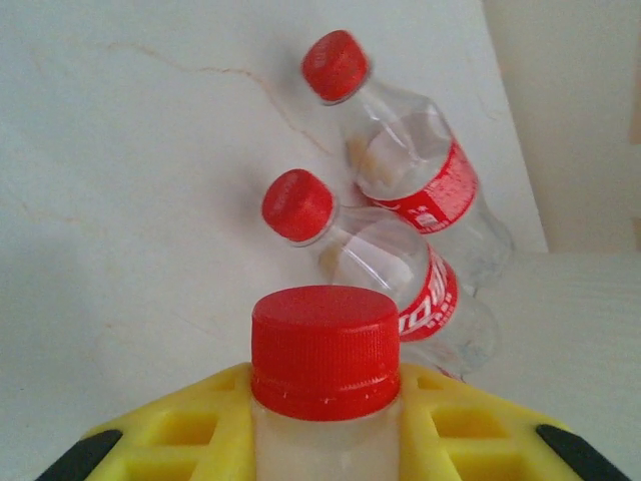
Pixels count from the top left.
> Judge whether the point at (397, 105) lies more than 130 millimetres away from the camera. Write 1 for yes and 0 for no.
1
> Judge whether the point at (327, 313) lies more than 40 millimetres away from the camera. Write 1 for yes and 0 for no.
1
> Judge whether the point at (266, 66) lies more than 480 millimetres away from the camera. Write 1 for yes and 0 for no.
0
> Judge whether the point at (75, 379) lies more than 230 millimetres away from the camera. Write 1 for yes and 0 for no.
0
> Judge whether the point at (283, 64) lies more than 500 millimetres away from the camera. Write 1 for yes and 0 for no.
0
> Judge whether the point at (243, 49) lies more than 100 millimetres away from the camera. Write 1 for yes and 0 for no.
1
